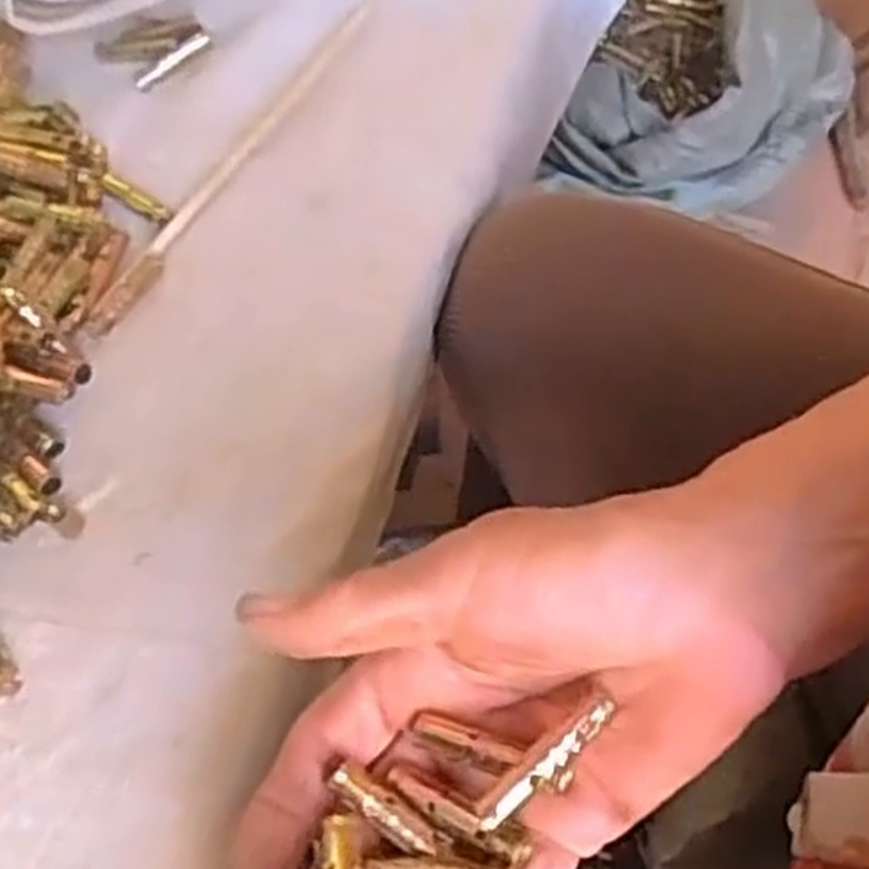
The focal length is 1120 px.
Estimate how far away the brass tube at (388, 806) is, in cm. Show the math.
Endpoints: (333, 771), (436, 854)
Real span ~ 3.3 cm
Span in pixels = sqrt((436 - 333)**2 + (854 - 771)**2) = 132 px
Distance from the camera = focal length * real span / span in pixels = 1120 * 3.3 / 132 = 28.0 cm
